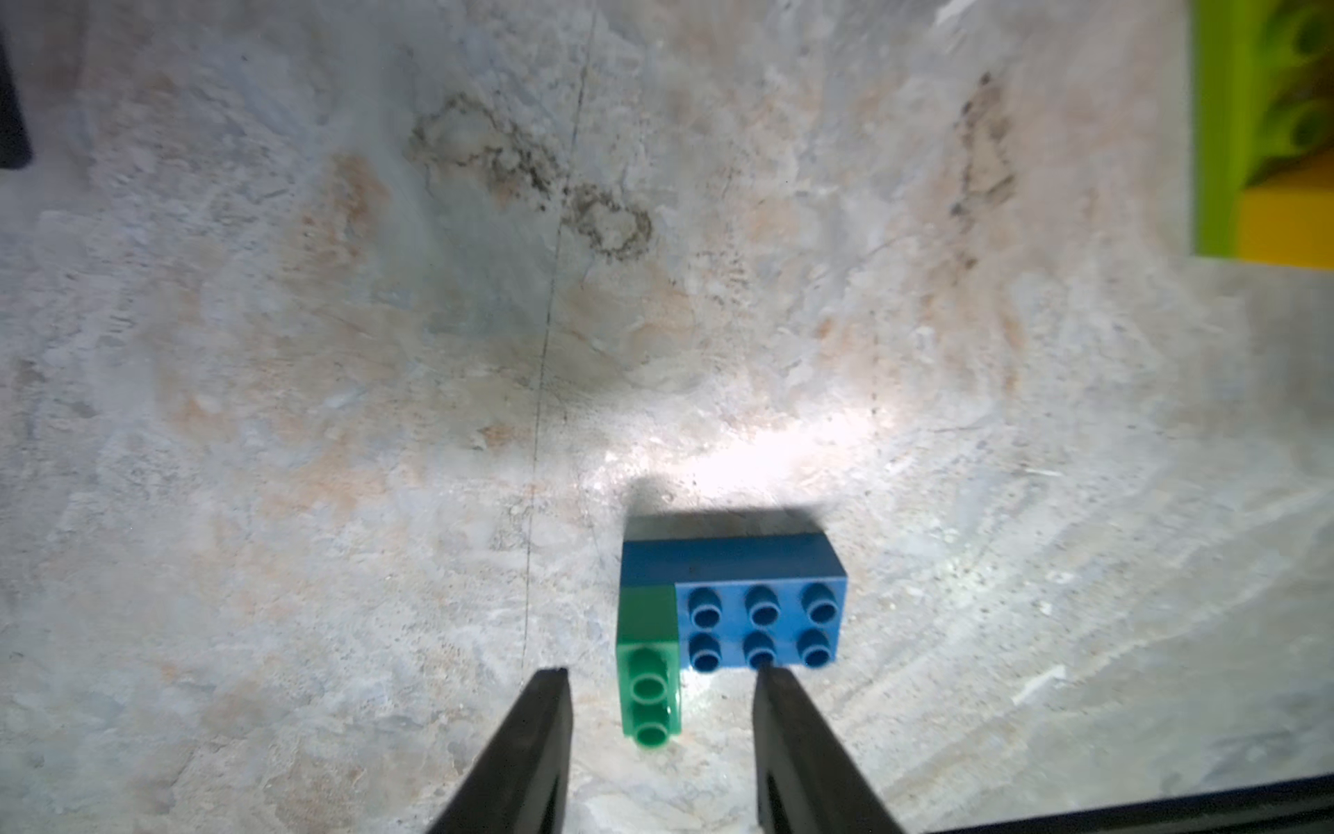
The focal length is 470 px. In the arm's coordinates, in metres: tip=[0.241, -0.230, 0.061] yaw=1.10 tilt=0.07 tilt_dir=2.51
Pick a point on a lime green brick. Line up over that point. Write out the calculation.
Lime green brick: pixel (646, 618)
Spot straight below the gripper: (657, 524)
Gap right in the picture ≈ -0.004 m
Gap up in the picture ≈ -0.009 m
Picture right, in the arm's axes = (cos(yaw), sin(yaw)) = (cos(1.10), sin(1.10)) = (0.454, 0.891)
Picture up, in the arm's axes = (-sin(yaw), cos(yaw)) = (-0.891, 0.454)
Move = gap right · picture right + gap up · picture up = -0.004 · (0.454, 0.891) + (-0.009) · (-0.891, 0.454) = (0.006, -0.008) m
Goal = tip + move = (0.241, -0.230) + (0.006, -0.008) = (0.247, -0.238) m
Distance to move = √(0.006² + (-0.008)²) = 0.010 m
Already lined up (within 0.02 m)? 0.010 < 0.02, so yes
